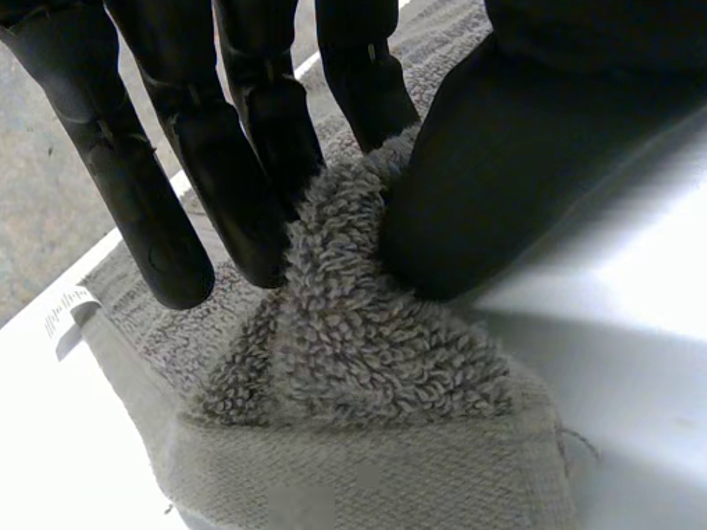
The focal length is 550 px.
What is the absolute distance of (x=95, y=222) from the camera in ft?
1.935

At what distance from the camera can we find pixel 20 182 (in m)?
0.547

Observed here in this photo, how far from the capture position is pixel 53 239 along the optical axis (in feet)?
1.864

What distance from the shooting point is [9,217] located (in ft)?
1.784

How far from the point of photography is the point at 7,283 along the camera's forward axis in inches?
21.55

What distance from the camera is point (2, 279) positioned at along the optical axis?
545 mm

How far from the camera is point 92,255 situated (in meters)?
0.568

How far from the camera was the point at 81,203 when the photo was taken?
0.581 meters
